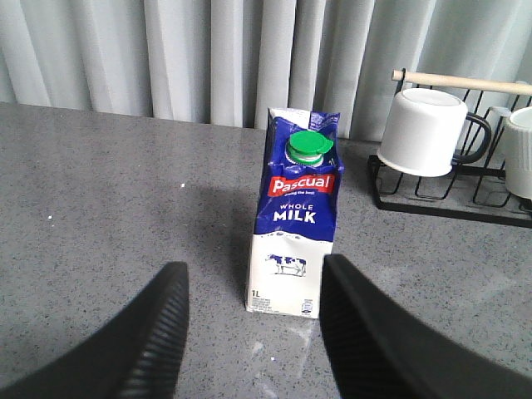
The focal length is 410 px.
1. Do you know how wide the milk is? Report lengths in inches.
about 2.7 inches
